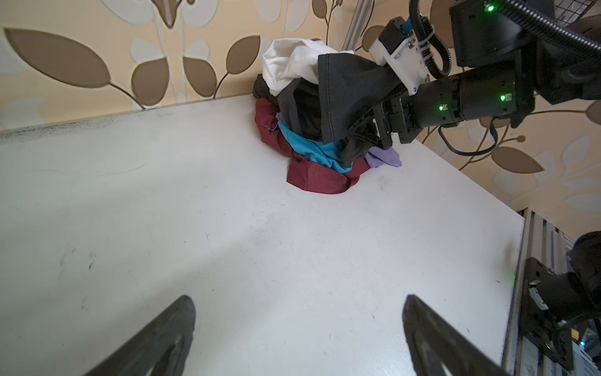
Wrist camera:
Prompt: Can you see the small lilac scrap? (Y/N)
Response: Y

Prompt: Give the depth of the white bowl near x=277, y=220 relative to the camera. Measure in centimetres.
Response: I can't spot any white bowl.

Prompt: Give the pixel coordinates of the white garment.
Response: x=289, y=65

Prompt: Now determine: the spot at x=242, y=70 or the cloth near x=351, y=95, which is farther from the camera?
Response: the spot at x=242, y=70

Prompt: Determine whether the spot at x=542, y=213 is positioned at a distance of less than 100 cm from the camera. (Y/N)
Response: Y

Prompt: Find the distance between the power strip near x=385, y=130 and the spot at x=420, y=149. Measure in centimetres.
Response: I can't spot any power strip.

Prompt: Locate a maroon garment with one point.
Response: x=315, y=179

